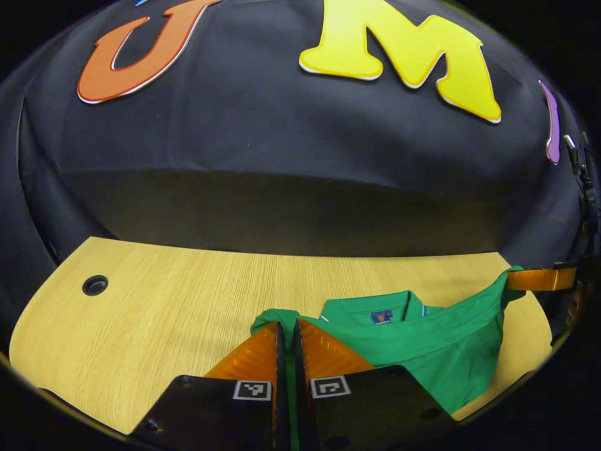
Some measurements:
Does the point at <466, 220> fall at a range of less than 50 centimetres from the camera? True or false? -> True
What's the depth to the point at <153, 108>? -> Approx. 15.0 centimetres
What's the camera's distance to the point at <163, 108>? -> Approx. 15.4 centimetres
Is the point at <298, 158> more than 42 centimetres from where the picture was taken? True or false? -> False
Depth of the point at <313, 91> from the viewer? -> Approx. 16.5 centimetres
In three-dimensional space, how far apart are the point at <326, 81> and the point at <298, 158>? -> Approx. 10.8 centimetres
